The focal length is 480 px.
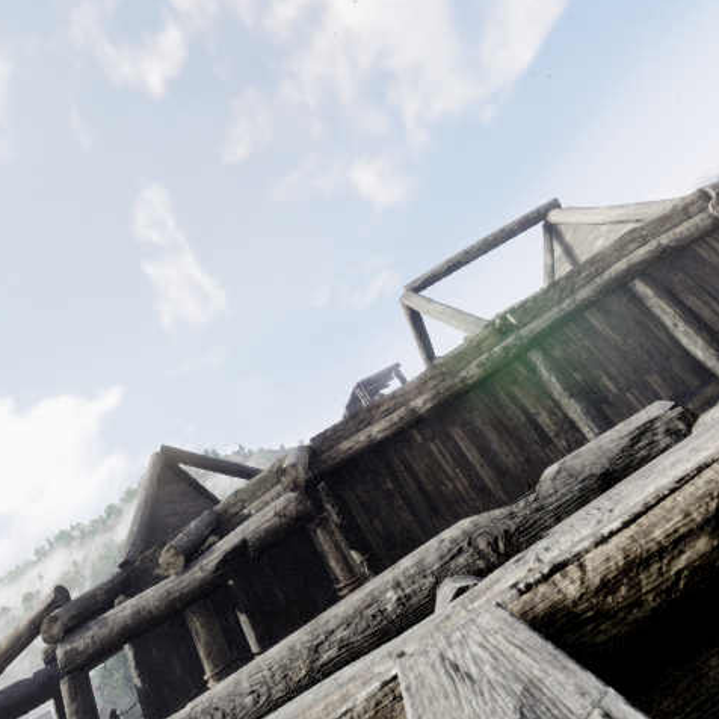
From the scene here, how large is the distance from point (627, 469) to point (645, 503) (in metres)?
2.30

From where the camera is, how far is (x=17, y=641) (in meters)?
7.04

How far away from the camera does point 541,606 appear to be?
153 cm

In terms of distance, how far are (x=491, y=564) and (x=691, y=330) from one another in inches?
314

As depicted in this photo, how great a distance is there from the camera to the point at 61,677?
8910 mm

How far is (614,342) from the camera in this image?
960cm

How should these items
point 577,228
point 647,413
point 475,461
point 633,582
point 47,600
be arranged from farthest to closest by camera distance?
point 577,228 > point 475,461 > point 47,600 > point 647,413 > point 633,582

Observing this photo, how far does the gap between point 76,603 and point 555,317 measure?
997 cm

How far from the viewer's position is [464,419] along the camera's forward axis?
9467mm

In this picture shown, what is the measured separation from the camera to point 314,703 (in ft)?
5.15

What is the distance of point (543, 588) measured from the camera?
158 centimetres

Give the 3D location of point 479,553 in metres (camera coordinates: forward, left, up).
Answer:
(3.55, -0.85, -1.42)

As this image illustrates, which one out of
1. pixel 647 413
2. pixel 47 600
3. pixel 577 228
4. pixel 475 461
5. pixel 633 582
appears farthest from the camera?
pixel 577 228

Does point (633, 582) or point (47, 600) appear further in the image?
point (47, 600)

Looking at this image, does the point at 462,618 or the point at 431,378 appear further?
the point at 431,378

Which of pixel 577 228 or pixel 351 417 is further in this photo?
pixel 577 228

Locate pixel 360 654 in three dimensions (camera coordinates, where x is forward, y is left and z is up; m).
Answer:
(3.34, 0.01, -2.10)

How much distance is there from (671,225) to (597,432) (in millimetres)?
4375

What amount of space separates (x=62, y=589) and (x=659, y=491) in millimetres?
8966

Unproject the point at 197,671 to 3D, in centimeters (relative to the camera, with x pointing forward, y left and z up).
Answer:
(853, 306, -588)

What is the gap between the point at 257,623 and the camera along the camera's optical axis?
856 centimetres

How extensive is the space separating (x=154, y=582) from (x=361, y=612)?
722cm

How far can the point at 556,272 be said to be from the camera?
16407 millimetres
